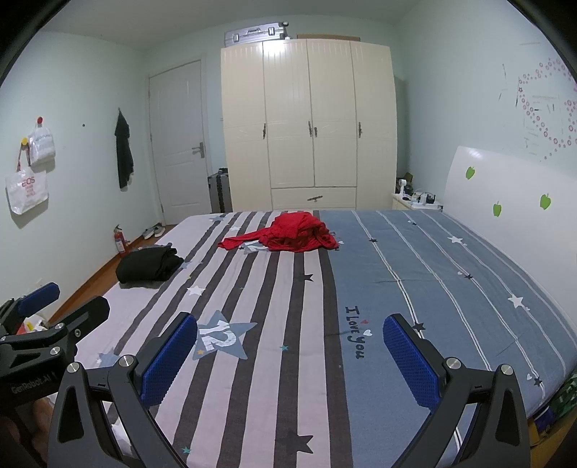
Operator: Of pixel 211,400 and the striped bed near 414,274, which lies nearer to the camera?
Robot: Pixel 211,400 is nearer.
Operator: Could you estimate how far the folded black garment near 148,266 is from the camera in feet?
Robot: Depth: 2.4 ft.
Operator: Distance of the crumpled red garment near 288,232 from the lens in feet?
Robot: Around 3.0 ft.
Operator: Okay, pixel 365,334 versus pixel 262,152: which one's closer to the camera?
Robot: It's pixel 365,334.
